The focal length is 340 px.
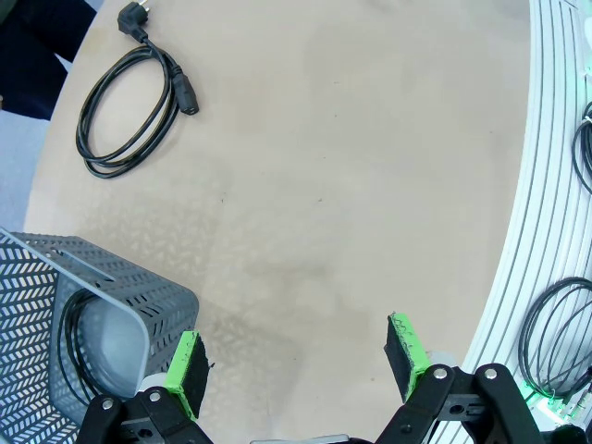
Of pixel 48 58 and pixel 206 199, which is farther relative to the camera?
pixel 48 58

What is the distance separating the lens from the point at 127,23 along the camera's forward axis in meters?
0.32

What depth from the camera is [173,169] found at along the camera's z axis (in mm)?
348

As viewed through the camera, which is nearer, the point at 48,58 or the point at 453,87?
the point at 453,87

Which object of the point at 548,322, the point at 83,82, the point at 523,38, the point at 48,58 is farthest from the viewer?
the point at 48,58

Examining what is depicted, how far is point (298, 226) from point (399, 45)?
231 millimetres

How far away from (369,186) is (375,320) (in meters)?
0.14

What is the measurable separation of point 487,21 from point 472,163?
19.6cm

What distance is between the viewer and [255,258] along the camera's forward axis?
13.37 inches

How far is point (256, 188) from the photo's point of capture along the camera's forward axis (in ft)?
1.11

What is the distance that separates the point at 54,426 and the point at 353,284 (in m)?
0.47

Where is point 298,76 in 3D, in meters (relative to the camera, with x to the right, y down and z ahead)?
(0.003, -0.160, 0.335)

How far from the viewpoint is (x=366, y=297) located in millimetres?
330

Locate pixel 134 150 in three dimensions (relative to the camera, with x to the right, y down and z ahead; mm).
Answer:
(-186, -88, 351)

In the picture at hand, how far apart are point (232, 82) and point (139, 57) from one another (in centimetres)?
13.4

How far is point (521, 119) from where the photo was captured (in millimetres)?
312

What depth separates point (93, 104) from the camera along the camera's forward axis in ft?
1.15

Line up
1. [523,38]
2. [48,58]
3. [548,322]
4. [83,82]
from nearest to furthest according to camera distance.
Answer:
[523,38], [83,82], [548,322], [48,58]

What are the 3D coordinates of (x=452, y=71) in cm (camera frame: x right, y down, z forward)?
(17.7, -17.3, 31.9)

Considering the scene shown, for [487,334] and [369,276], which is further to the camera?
[487,334]

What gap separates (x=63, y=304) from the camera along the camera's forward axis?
14.08 inches

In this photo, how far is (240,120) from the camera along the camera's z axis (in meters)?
0.34

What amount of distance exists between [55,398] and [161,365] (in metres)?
0.30
